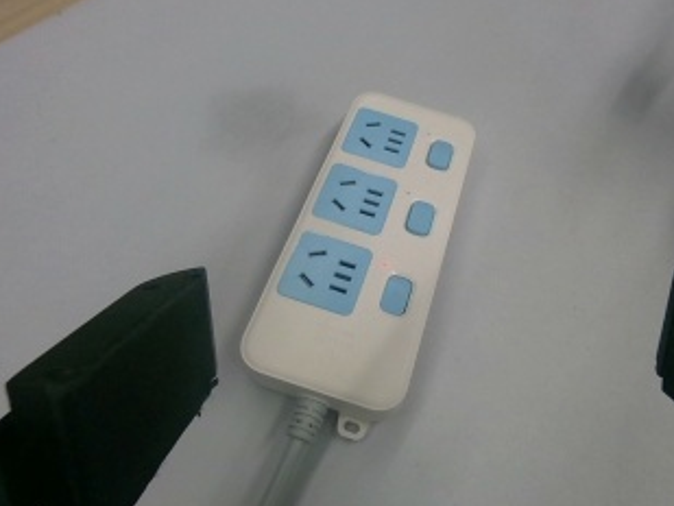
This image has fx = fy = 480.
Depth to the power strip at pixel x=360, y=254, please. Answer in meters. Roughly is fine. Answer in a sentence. From where the picture was taken, the power strip at pixel x=360, y=254 is about 0.22 meters away.
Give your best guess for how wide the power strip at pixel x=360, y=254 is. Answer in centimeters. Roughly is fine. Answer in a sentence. To fit around the power strip at pixel x=360, y=254, the fingers should spread 7 centimeters.
